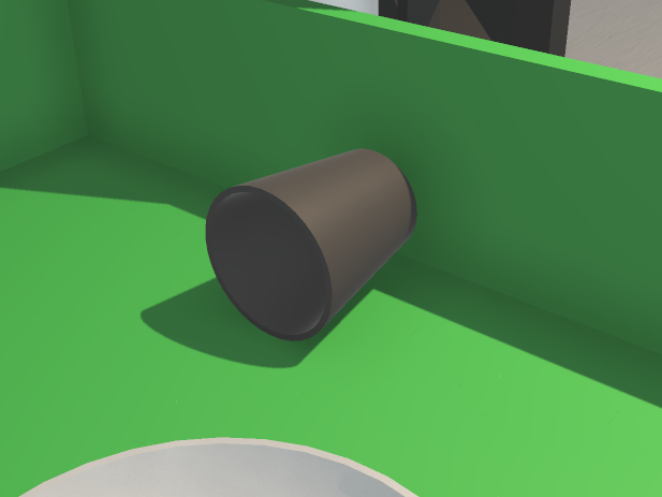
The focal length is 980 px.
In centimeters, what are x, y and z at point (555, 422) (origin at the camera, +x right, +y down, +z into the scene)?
(9.0, 7.0, 39.3)

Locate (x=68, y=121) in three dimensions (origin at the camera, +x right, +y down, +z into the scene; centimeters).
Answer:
(-16.8, -8.1, 63.0)

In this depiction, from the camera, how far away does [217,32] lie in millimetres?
528

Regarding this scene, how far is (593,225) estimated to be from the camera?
1.398ft

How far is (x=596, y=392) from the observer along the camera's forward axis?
16.10 inches

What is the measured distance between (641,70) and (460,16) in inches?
6.43

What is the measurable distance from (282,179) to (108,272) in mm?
125

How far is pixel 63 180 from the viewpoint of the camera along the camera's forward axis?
1.930 feet

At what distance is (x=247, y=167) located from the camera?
1.828ft

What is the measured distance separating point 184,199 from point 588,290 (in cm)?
24.0

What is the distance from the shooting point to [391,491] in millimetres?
310

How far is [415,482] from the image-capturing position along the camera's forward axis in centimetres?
36.5

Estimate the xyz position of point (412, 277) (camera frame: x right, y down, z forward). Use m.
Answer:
(0.040, 0.014, 0.489)

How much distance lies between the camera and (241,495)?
12.93 inches

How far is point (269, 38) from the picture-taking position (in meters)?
0.505
